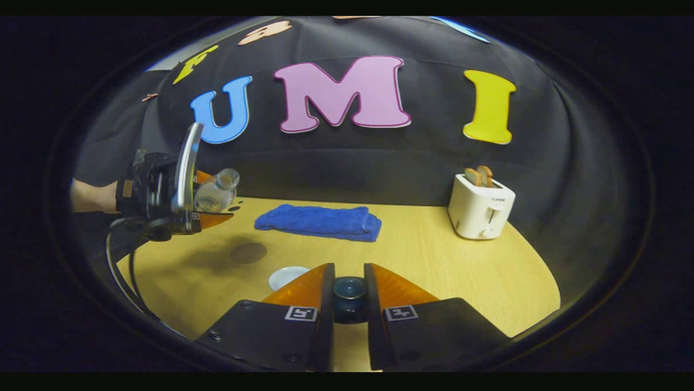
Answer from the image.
| the dark round coaster seen at column 248, row 252 distance from viewpoint | 41.2 cm. |
| the white teacup seen at column 288, row 276 depth (from camera) | 29.6 cm. |
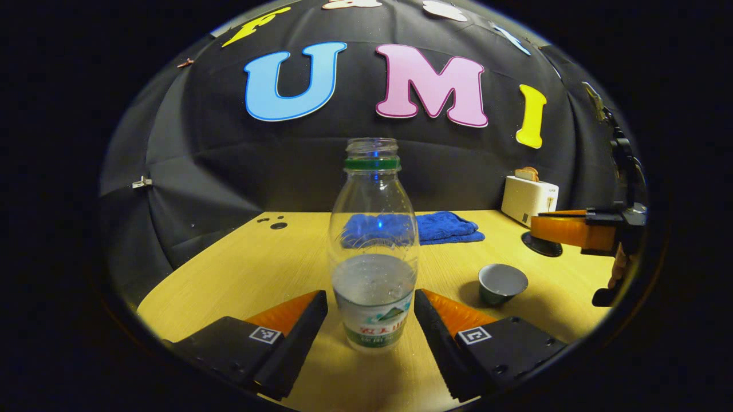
| the wooden table seen at column 241, row 269 distance from viewpoint | 27.0 cm. |
| the surface at column 430, row 145 depth (from camera) | 45.2 cm. |
